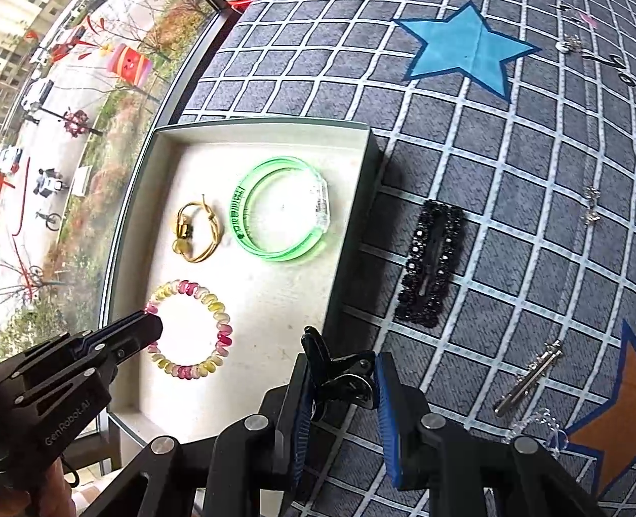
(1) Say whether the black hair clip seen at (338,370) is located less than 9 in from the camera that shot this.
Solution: Yes
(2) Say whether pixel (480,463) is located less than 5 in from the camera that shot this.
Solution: Yes
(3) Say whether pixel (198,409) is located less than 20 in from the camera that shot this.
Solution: Yes
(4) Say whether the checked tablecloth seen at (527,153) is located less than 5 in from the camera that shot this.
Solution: No
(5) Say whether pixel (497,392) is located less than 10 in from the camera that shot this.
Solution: Yes
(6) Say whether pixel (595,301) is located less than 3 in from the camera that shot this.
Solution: No
